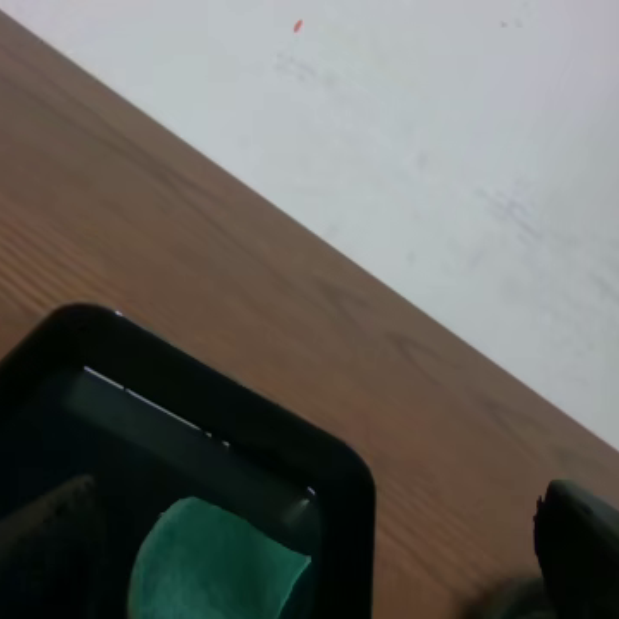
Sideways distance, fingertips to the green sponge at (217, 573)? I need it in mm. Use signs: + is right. -42
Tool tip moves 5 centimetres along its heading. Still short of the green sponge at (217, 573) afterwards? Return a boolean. True
